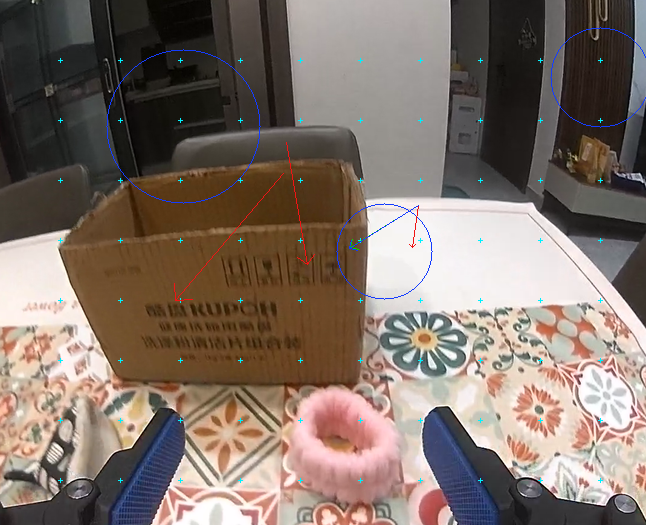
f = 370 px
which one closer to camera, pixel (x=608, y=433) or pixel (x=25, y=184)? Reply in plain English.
Closer: pixel (x=608, y=433)
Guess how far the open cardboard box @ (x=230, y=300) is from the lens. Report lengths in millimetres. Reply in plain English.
It's roughly 255 millimeters from the lens.
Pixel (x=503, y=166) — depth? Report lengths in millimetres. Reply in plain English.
It's roughly 2925 millimeters from the lens.
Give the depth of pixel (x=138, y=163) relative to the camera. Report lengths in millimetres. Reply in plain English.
The camera is 1504 millimeters from pixel (x=138, y=163).
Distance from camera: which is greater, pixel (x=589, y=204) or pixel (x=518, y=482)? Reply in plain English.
The more distant is pixel (x=589, y=204).
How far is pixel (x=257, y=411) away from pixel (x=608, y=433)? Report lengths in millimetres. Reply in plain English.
325 millimeters
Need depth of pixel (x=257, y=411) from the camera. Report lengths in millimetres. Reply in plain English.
Pixel (x=257, y=411) sits about 287 millimeters away.
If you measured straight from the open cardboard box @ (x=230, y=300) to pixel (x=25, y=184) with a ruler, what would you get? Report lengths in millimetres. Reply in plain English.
Roughly 746 millimeters.
